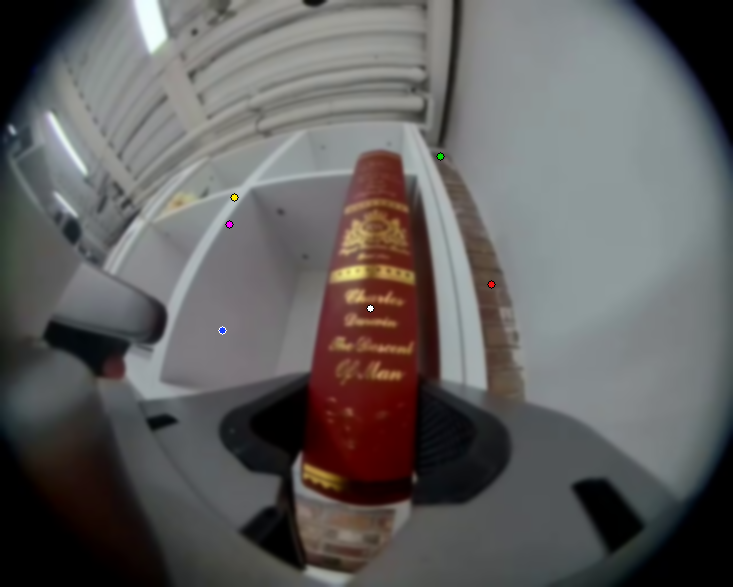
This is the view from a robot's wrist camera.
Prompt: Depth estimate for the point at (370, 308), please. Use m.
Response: approx. 0.065 metres

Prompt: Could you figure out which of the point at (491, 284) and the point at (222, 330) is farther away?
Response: the point at (491, 284)

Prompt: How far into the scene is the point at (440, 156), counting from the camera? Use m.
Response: approx. 0.842 metres

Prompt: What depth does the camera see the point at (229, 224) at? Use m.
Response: approx. 0.196 metres

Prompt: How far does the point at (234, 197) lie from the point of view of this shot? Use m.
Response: approx. 0.217 metres

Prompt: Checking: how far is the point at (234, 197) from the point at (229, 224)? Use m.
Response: approx. 0.062 metres

